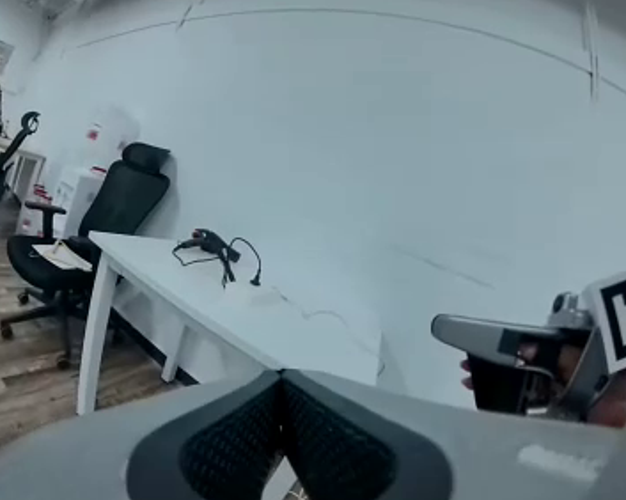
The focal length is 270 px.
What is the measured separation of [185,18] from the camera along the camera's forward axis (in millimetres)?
1487

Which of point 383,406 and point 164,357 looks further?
point 164,357

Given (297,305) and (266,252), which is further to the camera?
(266,252)

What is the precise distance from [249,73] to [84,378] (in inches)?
63.69

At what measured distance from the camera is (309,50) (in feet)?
3.828

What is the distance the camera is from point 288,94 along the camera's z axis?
1.188 m

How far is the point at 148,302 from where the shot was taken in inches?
54.50

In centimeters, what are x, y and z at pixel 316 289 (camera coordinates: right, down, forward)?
(1.6, 16.6, 110.3)

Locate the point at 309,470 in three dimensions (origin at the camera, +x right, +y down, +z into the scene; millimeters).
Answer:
(0, 81, 83)

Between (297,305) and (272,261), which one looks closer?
(297,305)

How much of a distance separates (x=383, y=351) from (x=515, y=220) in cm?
70.7

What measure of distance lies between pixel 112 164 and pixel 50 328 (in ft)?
3.549

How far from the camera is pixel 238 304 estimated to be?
2.264 feet

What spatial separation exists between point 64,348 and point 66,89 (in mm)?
3093

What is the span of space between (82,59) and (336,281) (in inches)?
146.33

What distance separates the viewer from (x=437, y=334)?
0.215 meters

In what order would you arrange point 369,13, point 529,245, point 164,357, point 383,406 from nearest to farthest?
point 383,406 < point 529,245 < point 369,13 < point 164,357

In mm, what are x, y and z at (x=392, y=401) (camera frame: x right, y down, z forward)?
(26, 49, 79)

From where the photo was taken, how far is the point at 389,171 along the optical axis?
1.038 metres

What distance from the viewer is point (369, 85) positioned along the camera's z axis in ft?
3.518

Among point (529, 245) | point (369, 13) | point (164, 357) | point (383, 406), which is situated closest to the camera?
point (383, 406)

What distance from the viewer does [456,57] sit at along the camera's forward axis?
959 millimetres

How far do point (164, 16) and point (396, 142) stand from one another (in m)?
2.240
